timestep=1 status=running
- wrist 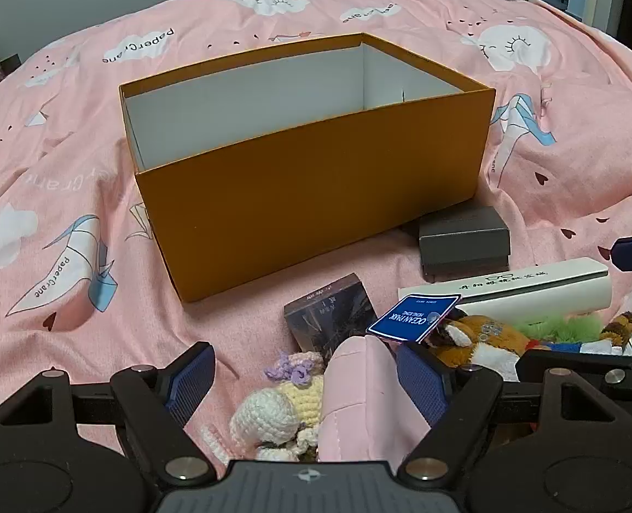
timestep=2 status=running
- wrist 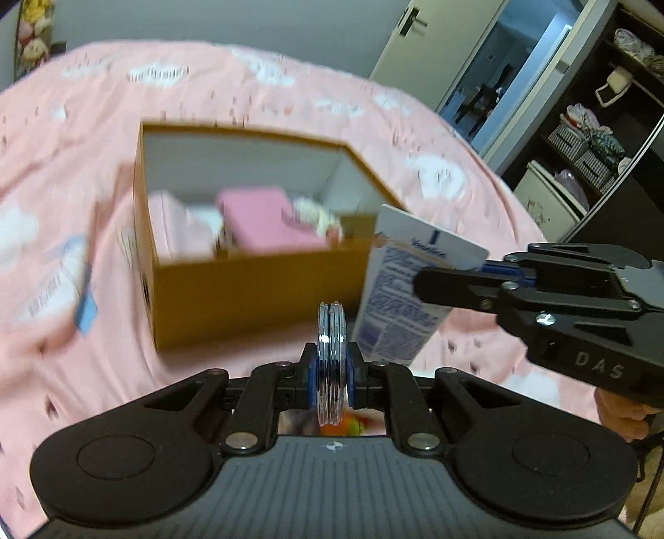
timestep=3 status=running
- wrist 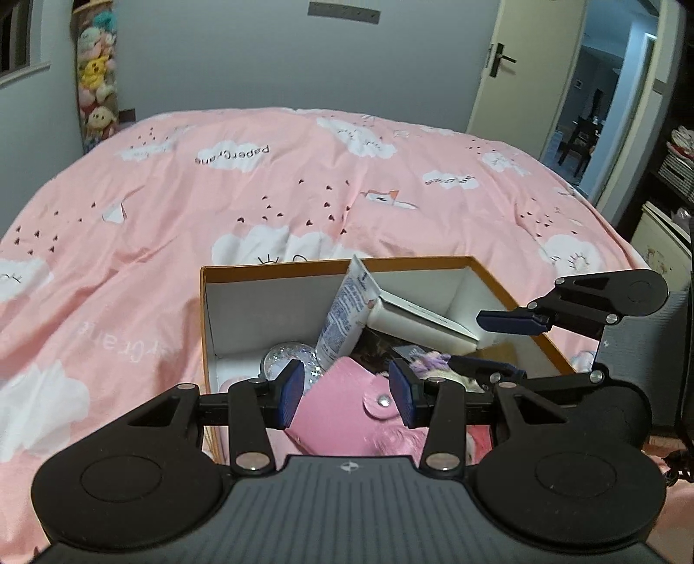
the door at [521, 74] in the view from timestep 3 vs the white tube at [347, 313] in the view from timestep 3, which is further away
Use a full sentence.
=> Given the door at [521, 74] in the view from timestep 3 and the white tube at [347, 313] in the view from timestep 3, the farther one from the lens is the door.
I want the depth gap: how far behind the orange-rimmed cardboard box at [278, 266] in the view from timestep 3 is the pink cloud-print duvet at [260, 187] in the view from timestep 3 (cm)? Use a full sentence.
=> The pink cloud-print duvet at [260, 187] in the view from timestep 3 sits deeper in the scene than the orange-rimmed cardboard box at [278, 266] in the view from timestep 3, by 29.4 cm.
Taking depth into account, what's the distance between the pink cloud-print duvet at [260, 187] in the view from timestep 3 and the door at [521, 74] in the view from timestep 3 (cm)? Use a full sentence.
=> The 3D distance between the pink cloud-print duvet at [260, 187] in the view from timestep 3 and the door at [521, 74] in the view from timestep 3 comes to 217.0 cm.
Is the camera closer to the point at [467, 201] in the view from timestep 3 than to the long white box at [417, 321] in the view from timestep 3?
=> no
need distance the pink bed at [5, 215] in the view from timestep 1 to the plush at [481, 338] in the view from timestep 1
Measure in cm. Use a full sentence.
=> Taking depth into account, the pink bed at [5, 215] in the view from timestep 1 and the plush at [481, 338] in the view from timestep 1 are 41.9 cm apart.
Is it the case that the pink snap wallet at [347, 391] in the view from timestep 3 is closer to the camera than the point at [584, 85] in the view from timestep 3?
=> yes
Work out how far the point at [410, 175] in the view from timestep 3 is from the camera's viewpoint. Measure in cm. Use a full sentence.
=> The point at [410, 175] in the view from timestep 3 lies at roughly 73.7 cm from the camera.
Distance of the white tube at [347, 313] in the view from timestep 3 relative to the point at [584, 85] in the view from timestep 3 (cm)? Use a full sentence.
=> Between the point at [584, 85] in the view from timestep 3 and the white tube at [347, 313] in the view from timestep 3, the distance is 564.1 cm.
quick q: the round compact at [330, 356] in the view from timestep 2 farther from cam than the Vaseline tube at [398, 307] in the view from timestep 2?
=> no
